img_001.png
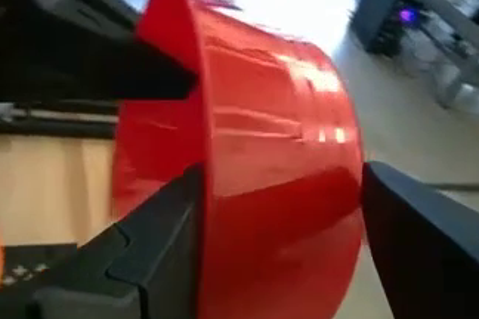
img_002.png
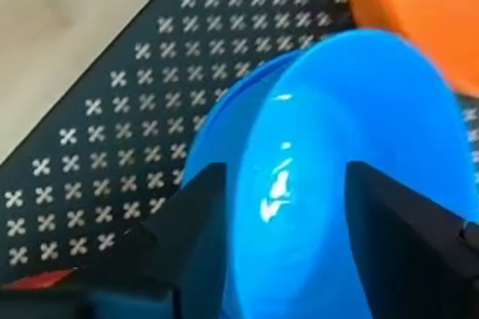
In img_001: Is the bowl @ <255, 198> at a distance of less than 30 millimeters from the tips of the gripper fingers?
yep

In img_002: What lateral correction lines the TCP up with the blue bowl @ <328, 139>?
right by 22 millimeters

